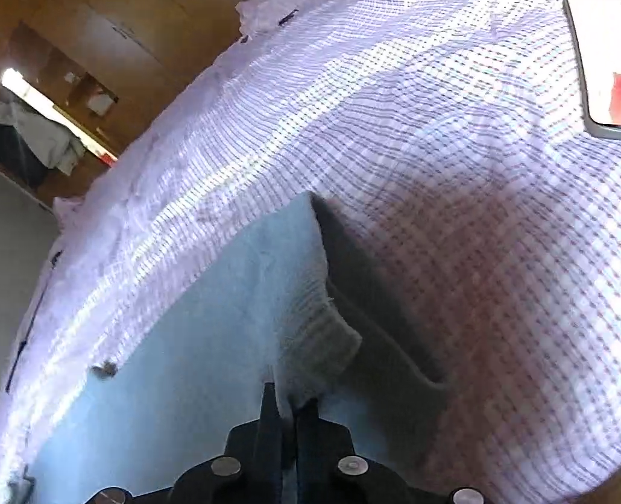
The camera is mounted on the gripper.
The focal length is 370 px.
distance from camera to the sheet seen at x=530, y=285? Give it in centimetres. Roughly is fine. about 13 cm
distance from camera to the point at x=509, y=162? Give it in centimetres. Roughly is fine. about 16 cm
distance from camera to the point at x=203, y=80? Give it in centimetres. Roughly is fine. about 114 cm
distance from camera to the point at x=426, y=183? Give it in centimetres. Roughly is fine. about 19 cm
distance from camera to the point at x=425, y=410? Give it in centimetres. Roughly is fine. about 12 cm
